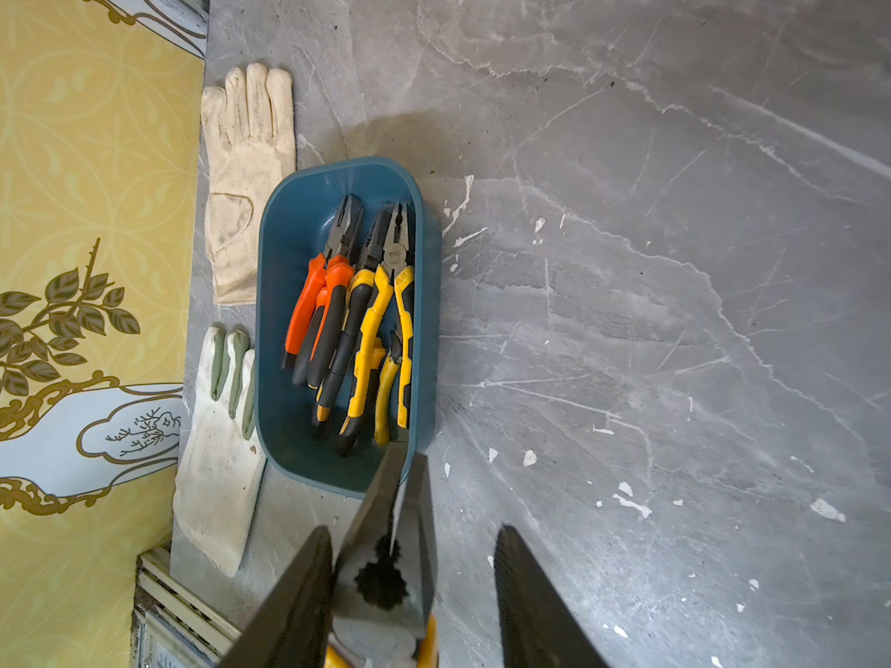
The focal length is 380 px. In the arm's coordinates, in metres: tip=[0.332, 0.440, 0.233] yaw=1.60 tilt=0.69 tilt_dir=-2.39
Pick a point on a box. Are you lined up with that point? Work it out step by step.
Box: at (282, 223)
Spot straight below the gripper: (408, 547)
Error right in the image ≈ -0.211 m
Error up in the image ≈ 0.144 m
Image right, in the arm's axes = (cos(yaw), sin(yaw)) = (cos(1.60), sin(1.60)) = (-0.029, 1.000)
Image up, in the arm's axes = (-sin(yaw), cos(yaw)) = (-1.000, -0.029)
Move = error right · image right + error up · image up = -0.211 · (-0.029, 1.000) + 0.144 · (-1.000, -0.029) = (-0.138, -0.215) m
Target = tip + move = (0.332, 0.440) + (-0.138, -0.215) = (0.194, 0.225) m
Length of the move = √((-0.138)² + (-0.215)²) = 0.255 m
Lined up (within 0.02 m)? 0.255 ≥ 0.02, so no
